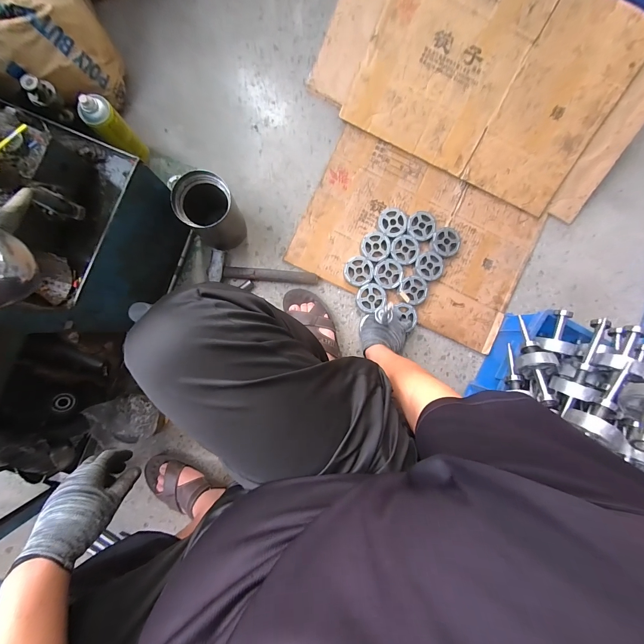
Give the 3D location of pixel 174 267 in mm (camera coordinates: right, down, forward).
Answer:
(-373, -139, 730)

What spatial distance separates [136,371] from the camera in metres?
0.284

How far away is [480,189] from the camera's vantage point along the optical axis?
796 mm

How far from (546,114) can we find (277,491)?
1.024m

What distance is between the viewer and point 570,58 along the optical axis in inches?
26.98

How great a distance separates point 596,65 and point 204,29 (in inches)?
38.86

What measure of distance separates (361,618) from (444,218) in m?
0.838

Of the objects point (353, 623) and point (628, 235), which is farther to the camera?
point (628, 235)

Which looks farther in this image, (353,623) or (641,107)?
(641,107)

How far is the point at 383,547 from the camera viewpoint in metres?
0.181

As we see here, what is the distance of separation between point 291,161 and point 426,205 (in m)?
0.387

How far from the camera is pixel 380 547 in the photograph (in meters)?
0.182

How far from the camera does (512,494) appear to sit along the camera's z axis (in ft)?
0.538

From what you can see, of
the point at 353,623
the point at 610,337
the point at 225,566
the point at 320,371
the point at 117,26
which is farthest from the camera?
the point at 117,26

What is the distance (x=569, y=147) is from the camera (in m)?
0.748

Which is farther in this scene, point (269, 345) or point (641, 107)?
point (641, 107)

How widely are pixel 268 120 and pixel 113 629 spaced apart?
39.69 inches

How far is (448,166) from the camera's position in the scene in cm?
78.2

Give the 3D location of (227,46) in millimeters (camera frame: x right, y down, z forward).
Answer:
(-252, -733, 769)

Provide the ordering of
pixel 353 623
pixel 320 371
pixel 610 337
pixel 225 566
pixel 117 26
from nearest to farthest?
1. pixel 353 623
2. pixel 225 566
3. pixel 320 371
4. pixel 610 337
5. pixel 117 26

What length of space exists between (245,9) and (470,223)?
32.99 inches

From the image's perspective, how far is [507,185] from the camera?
2.575 ft

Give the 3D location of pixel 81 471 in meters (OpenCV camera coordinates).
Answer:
(-0.347, 0.216, 0.416)
